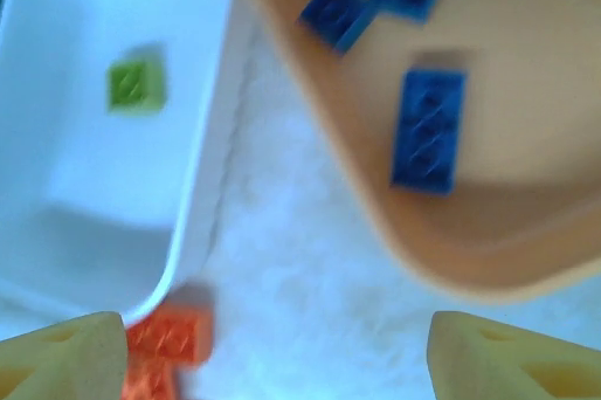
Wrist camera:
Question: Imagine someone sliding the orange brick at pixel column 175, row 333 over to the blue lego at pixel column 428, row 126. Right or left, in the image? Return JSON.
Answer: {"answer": "right"}

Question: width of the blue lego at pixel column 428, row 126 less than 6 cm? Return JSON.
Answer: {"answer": true}

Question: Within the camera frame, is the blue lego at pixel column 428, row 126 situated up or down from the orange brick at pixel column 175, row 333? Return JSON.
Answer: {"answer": "up"}

